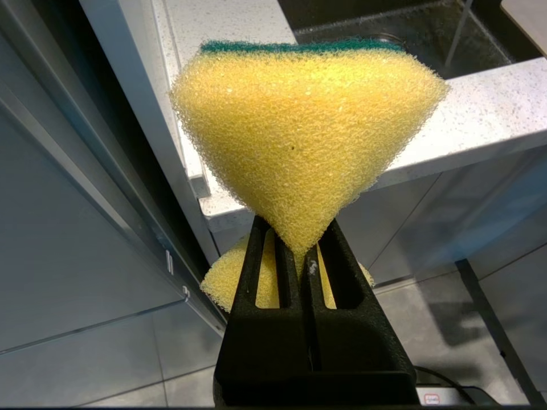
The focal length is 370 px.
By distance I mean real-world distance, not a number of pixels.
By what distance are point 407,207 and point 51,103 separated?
50.5 cm

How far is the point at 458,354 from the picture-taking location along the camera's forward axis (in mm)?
1114

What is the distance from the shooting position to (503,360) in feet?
3.61

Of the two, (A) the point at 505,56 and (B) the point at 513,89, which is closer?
(B) the point at 513,89

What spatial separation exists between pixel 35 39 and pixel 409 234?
678 mm

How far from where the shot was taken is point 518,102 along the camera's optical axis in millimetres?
442

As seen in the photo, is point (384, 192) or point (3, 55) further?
point (384, 192)

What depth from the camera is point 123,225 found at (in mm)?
278

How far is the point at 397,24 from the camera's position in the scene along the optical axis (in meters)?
0.82

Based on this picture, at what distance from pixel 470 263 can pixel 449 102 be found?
0.84 m

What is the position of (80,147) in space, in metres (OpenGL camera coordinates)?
(-0.120, 0.036, -0.227)

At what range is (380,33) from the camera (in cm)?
80.8

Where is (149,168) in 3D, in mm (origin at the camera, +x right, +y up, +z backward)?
(-115, 34, -340)

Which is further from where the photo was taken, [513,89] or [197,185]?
[513,89]

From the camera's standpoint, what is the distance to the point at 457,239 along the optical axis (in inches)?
34.61

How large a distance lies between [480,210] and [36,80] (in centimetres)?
73.4

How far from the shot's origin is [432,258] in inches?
38.36
